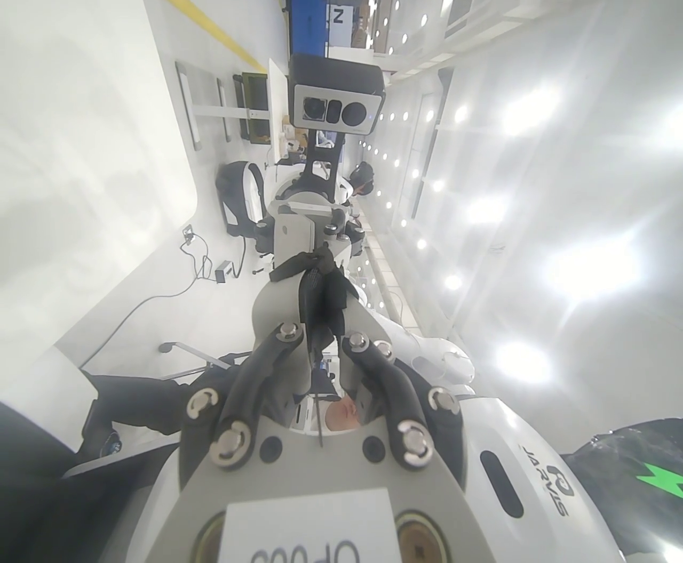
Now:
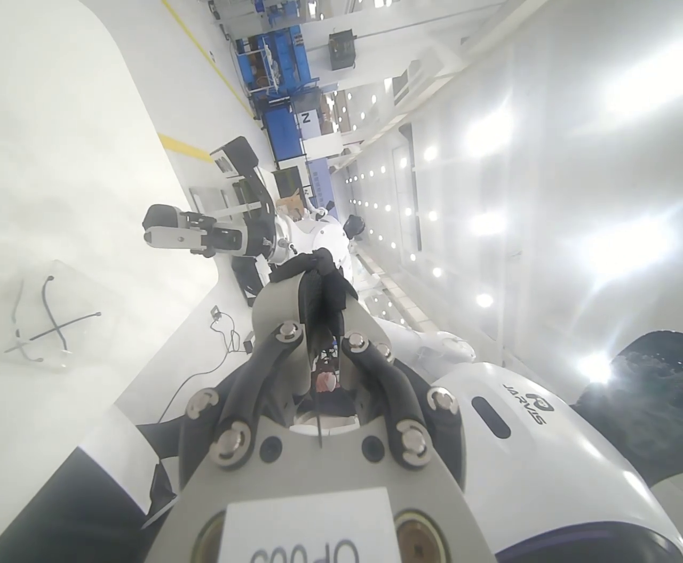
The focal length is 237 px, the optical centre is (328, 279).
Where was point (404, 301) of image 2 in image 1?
[381, 263]
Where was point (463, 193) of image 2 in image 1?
[476, 171]
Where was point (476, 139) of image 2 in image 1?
[514, 113]
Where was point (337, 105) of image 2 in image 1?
[379, 12]
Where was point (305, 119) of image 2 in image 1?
[337, 18]
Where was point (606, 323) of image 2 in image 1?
[547, 330]
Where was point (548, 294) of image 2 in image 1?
[511, 293]
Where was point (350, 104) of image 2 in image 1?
[395, 16]
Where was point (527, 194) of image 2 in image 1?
[537, 193]
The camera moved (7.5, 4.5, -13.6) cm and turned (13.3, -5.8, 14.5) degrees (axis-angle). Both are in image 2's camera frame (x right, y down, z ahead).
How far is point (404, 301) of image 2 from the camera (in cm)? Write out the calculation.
Match in image 1: (381, 263)
Lens distortion: small
With the camera's turn undone = (381, 263) rotated by (-13.3, 5.8, -14.5) degrees = (408, 302)
Disparity in x = 408 − 404 = 4 px, too small to triangulate
Estimated depth ≈ 640.1 cm
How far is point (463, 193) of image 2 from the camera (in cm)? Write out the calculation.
Match in image 1: (476, 171)
Lens distortion: small
With the camera's turn undone = (476, 171) rotated by (-13.3, 5.8, -14.5) degrees = (471, 193)
Disparity in x = 471 − 463 = 8 px, too small to triangulate
Estimated depth ≈ 456.4 cm
